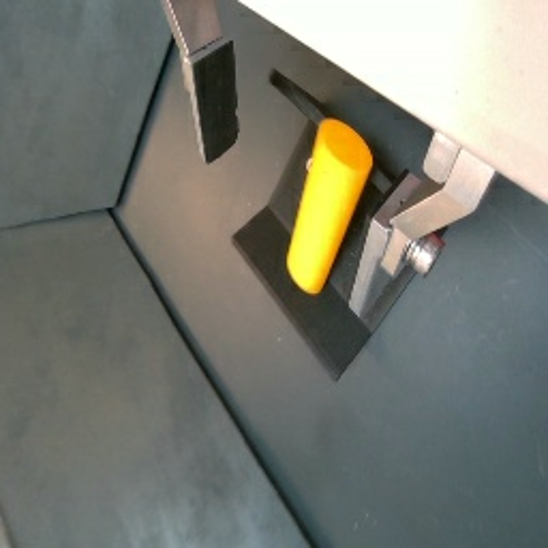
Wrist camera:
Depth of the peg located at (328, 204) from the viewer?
19.6 cm.
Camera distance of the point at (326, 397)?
28.5 cm.
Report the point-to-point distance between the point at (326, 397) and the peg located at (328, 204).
14.2 cm.
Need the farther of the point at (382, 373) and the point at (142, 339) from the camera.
The point at (142, 339).
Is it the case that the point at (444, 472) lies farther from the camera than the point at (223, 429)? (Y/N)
N.
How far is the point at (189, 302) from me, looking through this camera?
36.1 cm.
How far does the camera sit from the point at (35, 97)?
35.0 cm.
